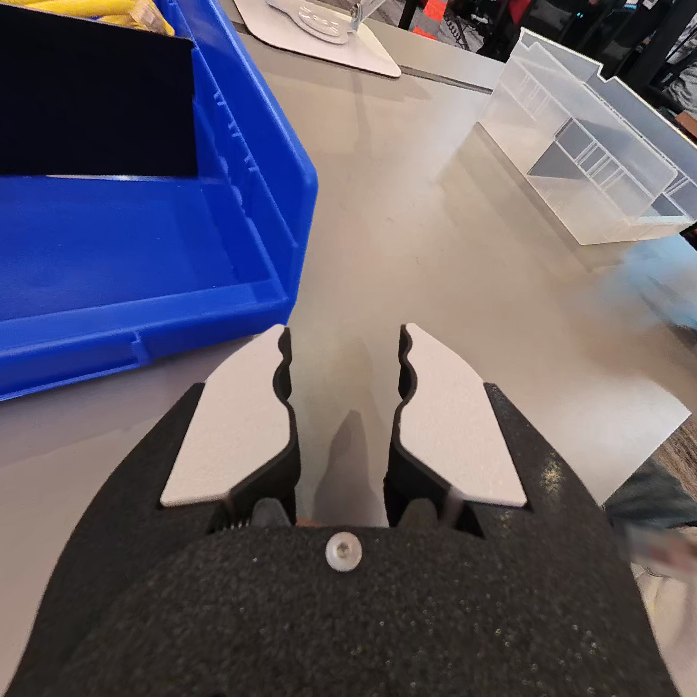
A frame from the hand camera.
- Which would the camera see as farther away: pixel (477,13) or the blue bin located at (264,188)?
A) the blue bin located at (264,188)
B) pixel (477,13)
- B) pixel (477,13)
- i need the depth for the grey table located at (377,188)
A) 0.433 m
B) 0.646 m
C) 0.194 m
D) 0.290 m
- D) 0.290 m
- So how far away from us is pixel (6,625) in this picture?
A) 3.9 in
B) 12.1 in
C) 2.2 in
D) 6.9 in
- A) 3.9 in
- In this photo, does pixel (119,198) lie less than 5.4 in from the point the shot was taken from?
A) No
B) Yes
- A) No
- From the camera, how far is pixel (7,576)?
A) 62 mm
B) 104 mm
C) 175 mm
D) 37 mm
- B) 104 mm
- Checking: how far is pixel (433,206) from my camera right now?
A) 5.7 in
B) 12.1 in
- B) 12.1 in
